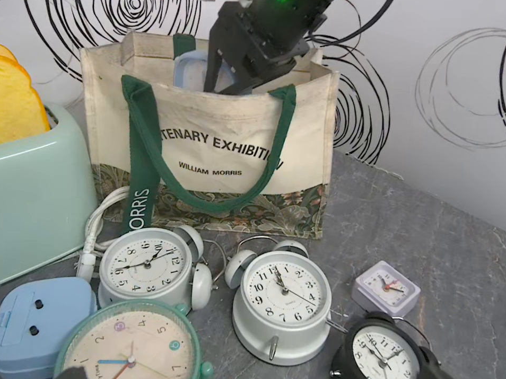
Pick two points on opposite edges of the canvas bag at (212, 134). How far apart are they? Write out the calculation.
True span ≈ 31.7 cm
Edge pixels: (87, 124), (332, 144)
Span in the image = √((332 − 87)² + (144 − 124)²) = 246 px
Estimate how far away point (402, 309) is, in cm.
42.4
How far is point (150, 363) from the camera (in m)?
0.326
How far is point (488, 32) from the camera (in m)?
0.570
